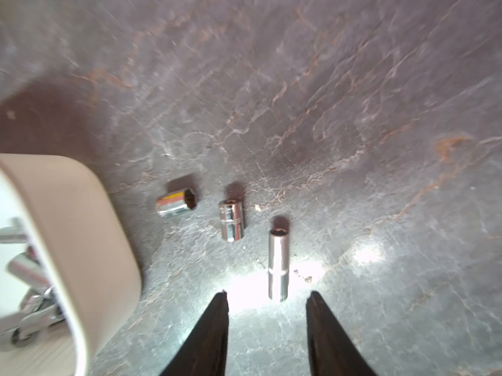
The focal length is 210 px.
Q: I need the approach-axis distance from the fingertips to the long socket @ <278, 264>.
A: 4.9 cm.
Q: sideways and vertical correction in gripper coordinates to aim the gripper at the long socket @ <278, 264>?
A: Right: 0.9 cm, then down: 2.7 cm.
